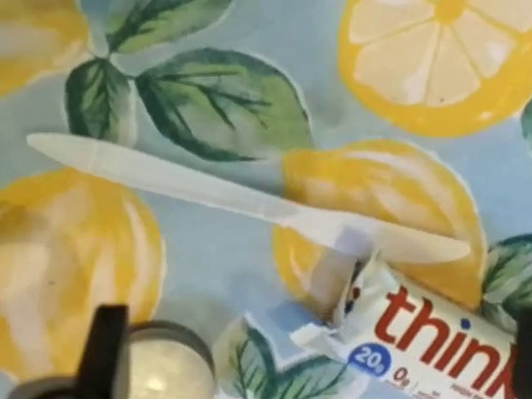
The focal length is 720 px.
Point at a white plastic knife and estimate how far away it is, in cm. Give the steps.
Location: (349, 233)
Endpoints: (28, 142), (452, 260)
Apparent span = √((452 - 28)² + (260 - 142)²) = 440 px
Actual span ≈ 15.2 cm
Depth = focal length × actual span / apparent span = 720 × 15.2 / 440 = 24.9 cm
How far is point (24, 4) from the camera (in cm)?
21.0
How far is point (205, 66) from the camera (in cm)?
22.2
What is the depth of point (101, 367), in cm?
11.2
